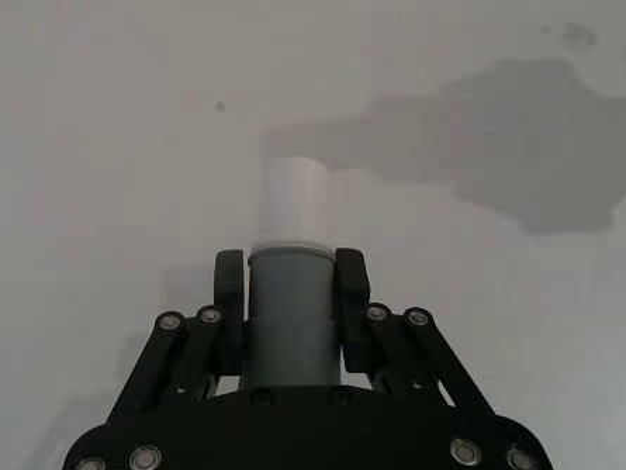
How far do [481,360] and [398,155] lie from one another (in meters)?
0.097

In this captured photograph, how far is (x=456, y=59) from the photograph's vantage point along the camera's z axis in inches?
11.62

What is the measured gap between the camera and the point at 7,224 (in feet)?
0.709

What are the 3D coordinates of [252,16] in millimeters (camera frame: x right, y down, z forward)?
(-33, -119, 293)

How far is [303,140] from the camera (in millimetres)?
255

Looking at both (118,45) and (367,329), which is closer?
(367,329)

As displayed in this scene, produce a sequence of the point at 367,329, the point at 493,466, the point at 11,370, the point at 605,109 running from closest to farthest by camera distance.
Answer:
the point at 493,466, the point at 367,329, the point at 11,370, the point at 605,109

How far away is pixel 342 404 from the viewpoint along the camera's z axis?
110mm

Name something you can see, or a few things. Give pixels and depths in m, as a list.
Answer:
- smooth grey cuff (290,328): 0.149 m

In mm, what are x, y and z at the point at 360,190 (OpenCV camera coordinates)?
(21, -20, 245)

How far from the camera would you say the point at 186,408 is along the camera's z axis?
0.106 meters

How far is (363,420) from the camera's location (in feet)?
0.346

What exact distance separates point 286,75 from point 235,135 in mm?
47

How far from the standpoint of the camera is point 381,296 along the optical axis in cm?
22.2

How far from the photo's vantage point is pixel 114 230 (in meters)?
0.221

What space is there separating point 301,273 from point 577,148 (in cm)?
17.6

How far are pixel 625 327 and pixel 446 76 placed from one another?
0.469ft

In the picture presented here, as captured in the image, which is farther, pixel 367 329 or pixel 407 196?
pixel 407 196
